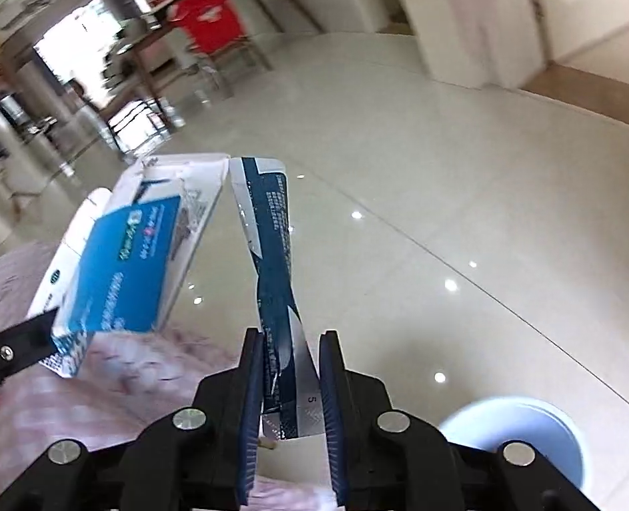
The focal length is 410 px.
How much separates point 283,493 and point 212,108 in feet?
8.88

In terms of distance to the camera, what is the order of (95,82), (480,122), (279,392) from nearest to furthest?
1. (279,392)
2. (480,122)
3. (95,82)

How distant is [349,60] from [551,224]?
1.72 m

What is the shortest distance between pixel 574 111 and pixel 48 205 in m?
3.92

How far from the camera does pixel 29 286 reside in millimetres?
331

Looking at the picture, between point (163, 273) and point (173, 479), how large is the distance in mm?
81

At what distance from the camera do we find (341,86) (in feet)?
6.61

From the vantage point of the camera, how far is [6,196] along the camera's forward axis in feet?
11.53

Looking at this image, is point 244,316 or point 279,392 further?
point 244,316

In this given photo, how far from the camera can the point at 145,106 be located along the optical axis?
10.003 ft

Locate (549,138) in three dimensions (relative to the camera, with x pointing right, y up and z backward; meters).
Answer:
(0.760, 0.365, -1.135)

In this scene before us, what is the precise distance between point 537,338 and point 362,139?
1060mm

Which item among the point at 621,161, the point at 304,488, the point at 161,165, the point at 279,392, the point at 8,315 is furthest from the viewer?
the point at 621,161

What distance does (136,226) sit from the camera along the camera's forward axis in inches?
5.84

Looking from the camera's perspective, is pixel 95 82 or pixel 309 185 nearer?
pixel 309 185

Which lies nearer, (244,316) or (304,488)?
(304,488)

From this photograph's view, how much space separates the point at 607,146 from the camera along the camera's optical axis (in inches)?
39.45

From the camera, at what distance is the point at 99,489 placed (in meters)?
0.06

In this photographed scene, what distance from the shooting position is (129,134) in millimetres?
3108

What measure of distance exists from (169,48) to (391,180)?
11.775ft

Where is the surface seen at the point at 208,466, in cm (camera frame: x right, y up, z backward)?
(-2.0, -4.1, -7.1)

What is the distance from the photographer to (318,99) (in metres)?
2.02

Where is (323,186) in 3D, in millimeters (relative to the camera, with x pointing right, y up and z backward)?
(34, 245, -1465)
